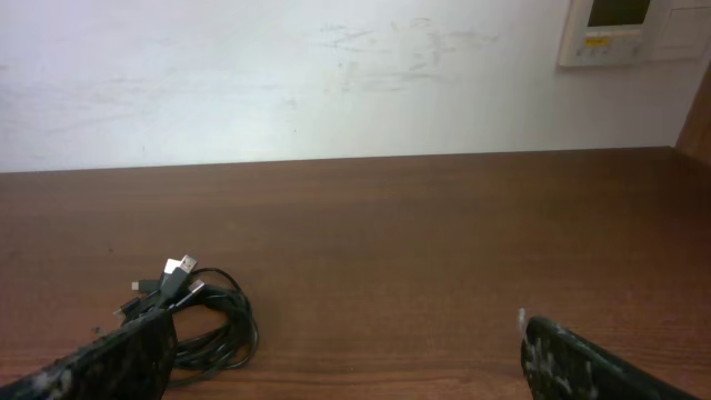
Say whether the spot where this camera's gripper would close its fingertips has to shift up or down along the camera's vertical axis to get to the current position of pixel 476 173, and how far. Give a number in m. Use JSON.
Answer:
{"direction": "up", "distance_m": 0.074}

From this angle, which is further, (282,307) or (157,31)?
(157,31)

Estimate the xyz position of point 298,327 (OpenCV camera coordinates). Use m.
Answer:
(-0.047, 0.111, 0.311)

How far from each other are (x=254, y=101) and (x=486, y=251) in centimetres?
41.9

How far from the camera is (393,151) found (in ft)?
2.064

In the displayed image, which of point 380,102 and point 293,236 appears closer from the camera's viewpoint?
point 293,236

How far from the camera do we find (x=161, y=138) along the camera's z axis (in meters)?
0.610

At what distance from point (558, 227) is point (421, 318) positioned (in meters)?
0.226

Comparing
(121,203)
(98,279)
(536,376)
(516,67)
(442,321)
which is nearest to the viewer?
(536,376)

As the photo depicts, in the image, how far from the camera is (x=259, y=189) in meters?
0.542

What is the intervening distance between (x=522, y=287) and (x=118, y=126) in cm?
64.5

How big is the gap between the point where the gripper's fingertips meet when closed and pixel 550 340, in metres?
0.048

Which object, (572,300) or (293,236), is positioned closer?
(572,300)

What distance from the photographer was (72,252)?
1.370 ft

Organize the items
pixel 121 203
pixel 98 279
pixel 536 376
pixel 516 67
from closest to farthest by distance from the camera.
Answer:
pixel 536 376 < pixel 98 279 < pixel 121 203 < pixel 516 67

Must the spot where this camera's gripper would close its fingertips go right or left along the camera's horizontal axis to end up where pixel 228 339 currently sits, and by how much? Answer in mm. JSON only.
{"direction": "left", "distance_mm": 101}

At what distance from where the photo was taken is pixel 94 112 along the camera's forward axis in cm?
58.8

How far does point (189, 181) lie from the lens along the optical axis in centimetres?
57.4

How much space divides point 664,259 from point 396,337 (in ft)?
0.985

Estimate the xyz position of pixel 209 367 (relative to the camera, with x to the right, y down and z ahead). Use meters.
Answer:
(-0.110, 0.130, 0.276)

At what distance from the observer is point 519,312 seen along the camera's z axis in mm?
315

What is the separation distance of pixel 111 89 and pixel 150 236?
290 mm

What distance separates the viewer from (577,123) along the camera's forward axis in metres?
0.611

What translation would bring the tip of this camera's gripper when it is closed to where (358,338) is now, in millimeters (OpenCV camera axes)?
(5, 81, 203)

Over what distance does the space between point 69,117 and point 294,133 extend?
37.3cm

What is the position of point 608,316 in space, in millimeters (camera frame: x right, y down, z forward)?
(221, 101, 308)

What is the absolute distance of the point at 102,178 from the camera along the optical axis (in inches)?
23.46
